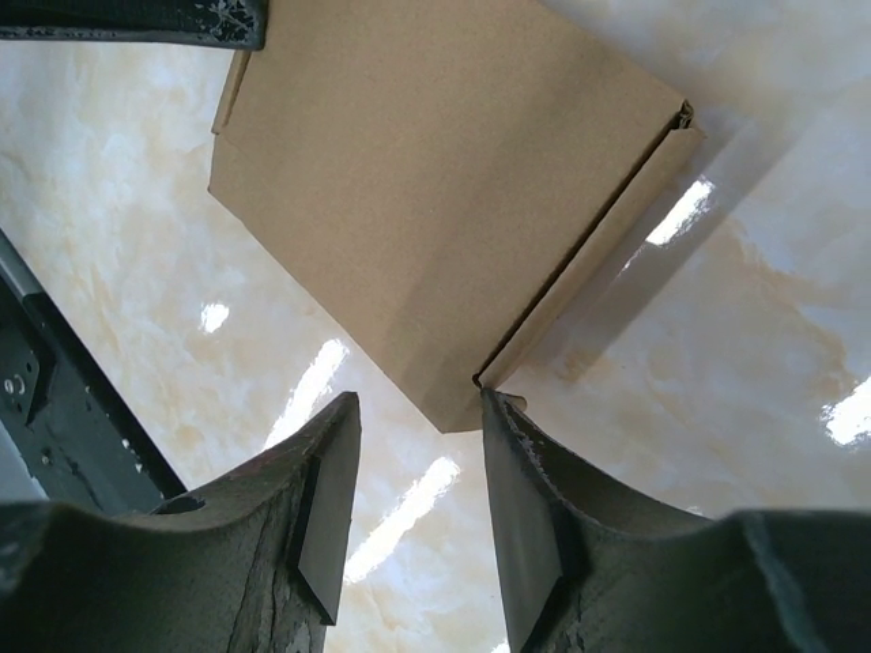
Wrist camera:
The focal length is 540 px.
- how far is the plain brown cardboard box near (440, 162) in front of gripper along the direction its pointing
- Around 0.045 m
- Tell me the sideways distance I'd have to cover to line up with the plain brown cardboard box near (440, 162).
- Right: 0.005 m
